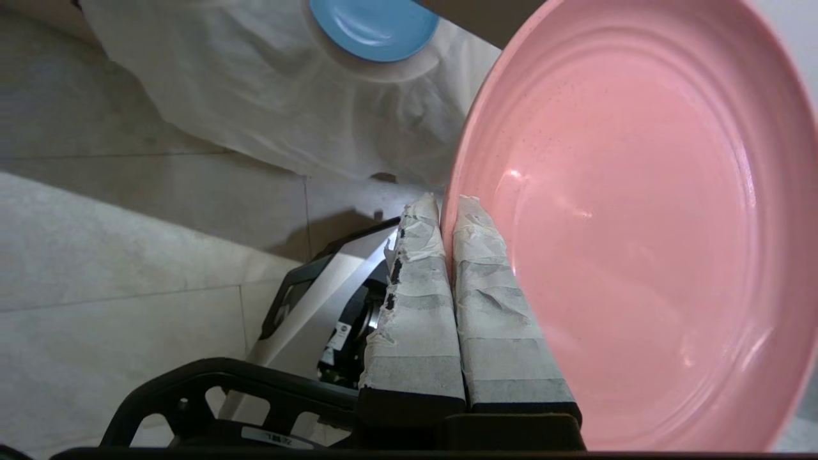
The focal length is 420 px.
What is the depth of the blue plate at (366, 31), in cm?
60.2
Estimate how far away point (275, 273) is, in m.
1.063
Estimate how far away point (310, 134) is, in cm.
70.3
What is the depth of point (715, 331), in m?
0.183
